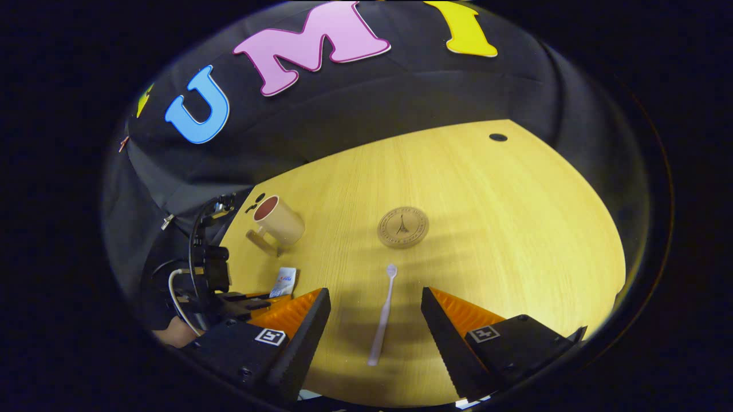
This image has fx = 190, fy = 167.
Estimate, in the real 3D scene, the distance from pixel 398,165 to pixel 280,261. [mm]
Around 388 millimeters.
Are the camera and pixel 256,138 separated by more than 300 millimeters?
Yes.
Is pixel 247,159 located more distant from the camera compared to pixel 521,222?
Yes.
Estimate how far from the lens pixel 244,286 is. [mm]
Roughly 344 millimeters from the viewpoint.
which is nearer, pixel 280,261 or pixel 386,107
Should be pixel 280,261.
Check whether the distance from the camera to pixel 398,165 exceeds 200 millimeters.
Yes.
